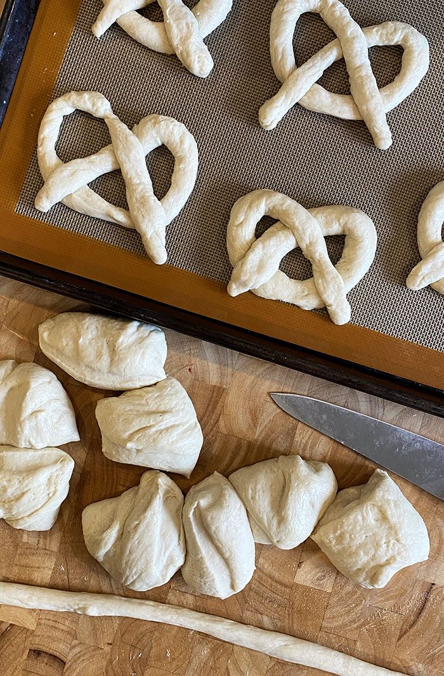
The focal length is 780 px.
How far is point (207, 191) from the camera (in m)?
0.56
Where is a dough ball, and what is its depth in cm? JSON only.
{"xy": [104, 350], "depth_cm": 56.8}
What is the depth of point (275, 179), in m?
0.56
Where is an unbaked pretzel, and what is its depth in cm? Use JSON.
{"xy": [115, 159], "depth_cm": 55.3}
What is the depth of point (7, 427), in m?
0.59
